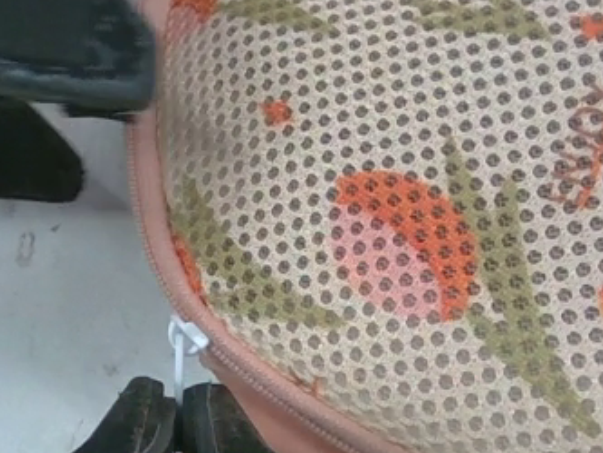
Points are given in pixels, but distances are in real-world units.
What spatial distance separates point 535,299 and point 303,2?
0.071 meters

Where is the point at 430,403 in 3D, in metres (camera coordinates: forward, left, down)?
(0.133, -0.021, 0.030)

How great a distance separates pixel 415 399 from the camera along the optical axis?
0.132 meters

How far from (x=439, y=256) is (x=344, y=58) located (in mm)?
41

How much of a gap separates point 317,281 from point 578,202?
4.6 centimetres

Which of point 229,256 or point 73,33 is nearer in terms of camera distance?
point 73,33

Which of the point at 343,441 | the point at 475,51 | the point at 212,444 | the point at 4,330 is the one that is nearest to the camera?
the point at 212,444

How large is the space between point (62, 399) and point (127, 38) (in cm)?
13.6

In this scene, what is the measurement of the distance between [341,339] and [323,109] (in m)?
0.043

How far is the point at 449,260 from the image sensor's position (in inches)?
5.47

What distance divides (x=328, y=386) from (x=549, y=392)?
3.5 centimetres

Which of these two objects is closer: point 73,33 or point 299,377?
point 73,33

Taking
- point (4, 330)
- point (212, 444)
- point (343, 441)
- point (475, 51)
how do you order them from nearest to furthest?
1. point (212, 444)
2. point (343, 441)
3. point (475, 51)
4. point (4, 330)

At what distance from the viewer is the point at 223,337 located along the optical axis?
138 millimetres

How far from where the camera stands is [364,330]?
0.446 feet

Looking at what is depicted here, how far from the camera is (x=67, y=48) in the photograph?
113 mm

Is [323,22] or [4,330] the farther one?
[4,330]

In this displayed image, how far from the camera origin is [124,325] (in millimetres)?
221

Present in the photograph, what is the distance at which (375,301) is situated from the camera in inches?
5.40

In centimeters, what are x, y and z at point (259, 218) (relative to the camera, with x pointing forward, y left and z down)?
(14.5, 0.8, -0.1)

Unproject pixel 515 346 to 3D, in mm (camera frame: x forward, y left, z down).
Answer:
(133, -35, 20)

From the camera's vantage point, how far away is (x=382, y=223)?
14.3cm

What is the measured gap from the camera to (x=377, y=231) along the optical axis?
0.141 meters
